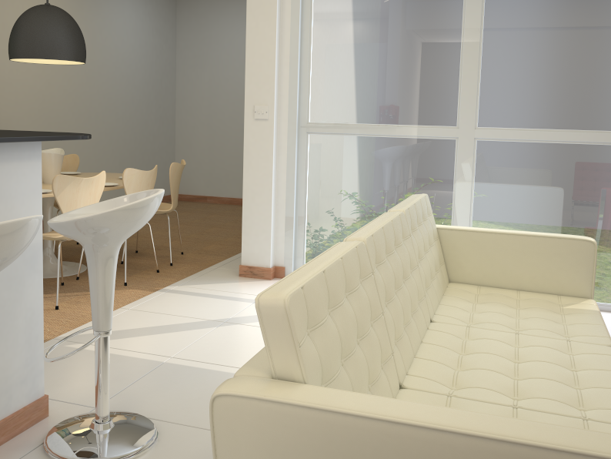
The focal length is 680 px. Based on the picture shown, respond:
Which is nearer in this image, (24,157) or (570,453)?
(570,453)

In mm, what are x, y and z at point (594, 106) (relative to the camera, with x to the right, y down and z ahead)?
(2016, -859, 4784)

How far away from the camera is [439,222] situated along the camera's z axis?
206 inches

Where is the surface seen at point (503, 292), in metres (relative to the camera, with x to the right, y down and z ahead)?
(1.02, 0.32, 3.58)

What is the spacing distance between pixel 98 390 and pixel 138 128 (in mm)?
6965

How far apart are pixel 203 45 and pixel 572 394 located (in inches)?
339

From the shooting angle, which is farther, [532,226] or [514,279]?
[532,226]

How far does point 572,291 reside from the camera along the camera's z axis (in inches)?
140

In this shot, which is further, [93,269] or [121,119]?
[121,119]

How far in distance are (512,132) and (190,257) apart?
306 centimetres

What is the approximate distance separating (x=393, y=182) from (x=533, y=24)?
151cm

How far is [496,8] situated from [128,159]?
18.6ft

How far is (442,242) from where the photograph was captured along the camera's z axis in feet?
12.2

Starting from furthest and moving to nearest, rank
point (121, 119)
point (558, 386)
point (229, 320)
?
point (121, 119), point (229, 320), point (558, 386)

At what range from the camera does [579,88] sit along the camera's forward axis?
15.7ft

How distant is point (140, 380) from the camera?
339 centimetres

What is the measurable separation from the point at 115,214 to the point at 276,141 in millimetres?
3102

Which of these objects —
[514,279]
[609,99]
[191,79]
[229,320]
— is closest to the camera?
[514,279]

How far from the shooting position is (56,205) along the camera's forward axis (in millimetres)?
6265

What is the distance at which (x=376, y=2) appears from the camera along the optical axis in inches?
201

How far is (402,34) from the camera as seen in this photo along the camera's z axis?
5.10m

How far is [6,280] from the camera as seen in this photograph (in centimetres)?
264

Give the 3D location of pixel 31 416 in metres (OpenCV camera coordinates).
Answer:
(-1.14, 0.78, 2.85)
